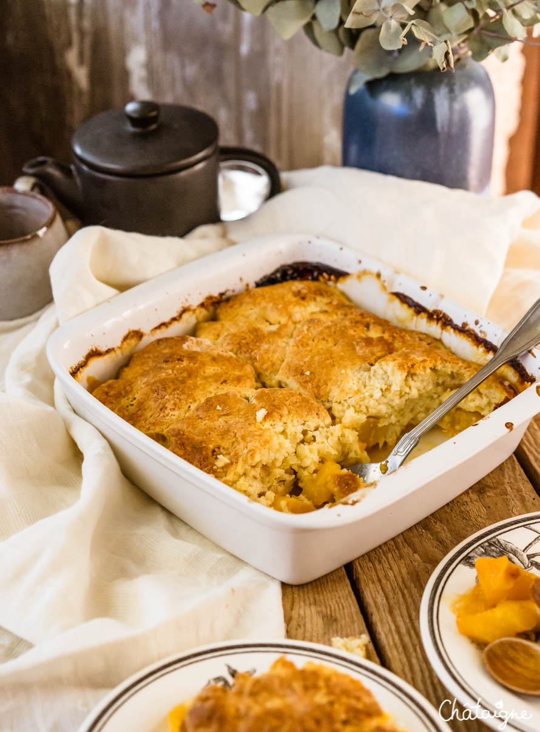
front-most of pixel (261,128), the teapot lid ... the teapot lid
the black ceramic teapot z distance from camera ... 85.9 cm
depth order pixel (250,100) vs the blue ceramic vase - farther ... pixel (250,100)
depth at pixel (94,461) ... 71.4 cm
